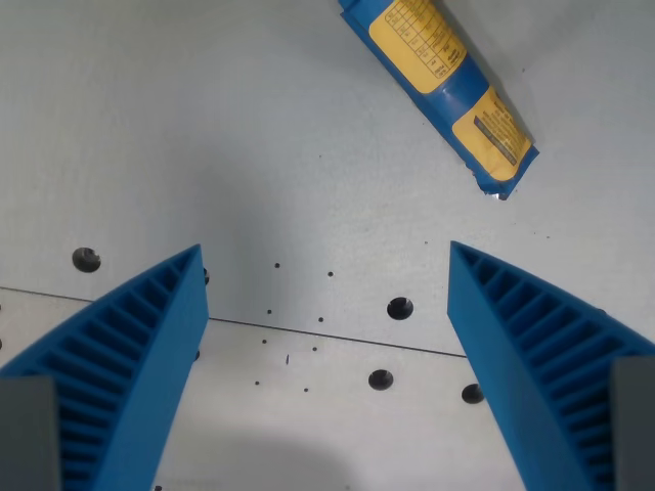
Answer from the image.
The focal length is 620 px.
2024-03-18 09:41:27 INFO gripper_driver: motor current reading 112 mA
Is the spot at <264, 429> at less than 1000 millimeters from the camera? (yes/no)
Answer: yes
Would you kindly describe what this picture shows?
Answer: A robot gripper's two blue ribbed fingers are seen above a pale grey surface with holes in it, with a packaged item lying near the top right.
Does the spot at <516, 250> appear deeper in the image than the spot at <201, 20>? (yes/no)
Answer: yes
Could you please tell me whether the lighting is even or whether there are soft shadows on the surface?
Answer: Soft shadows are visible
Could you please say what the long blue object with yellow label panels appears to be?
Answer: It appears to be a wrapped packet, such as a snack bar or pouch, with printed yellow panels.
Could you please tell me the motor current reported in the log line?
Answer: 112 mA
